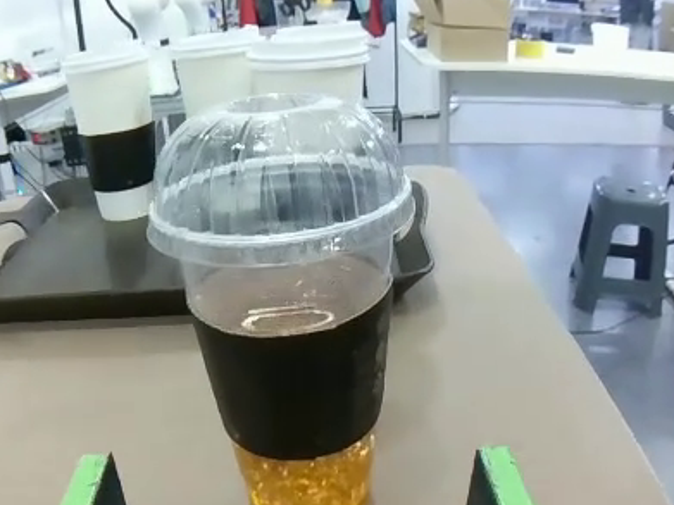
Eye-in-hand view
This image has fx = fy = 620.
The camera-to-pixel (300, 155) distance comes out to 7 inches.
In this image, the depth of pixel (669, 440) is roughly 57 inches.
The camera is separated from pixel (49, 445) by 12 inches.
